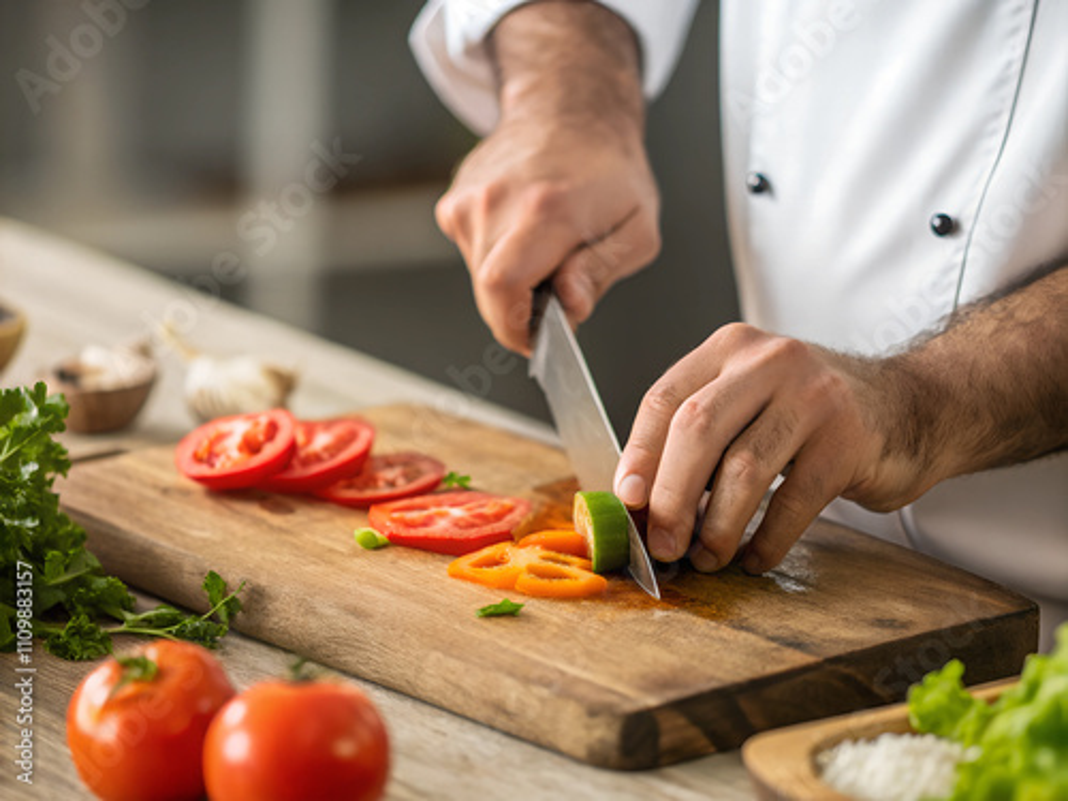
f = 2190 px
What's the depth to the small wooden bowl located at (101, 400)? ~125.8 cm
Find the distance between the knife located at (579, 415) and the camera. ~109.2 cm
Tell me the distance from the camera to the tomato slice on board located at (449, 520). ~105.9 cm
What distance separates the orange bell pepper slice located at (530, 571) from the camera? ~99.6 cm
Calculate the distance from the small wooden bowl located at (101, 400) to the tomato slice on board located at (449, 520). ~29.3 cm
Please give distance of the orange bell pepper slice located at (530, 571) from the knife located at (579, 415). ~12.2 cm
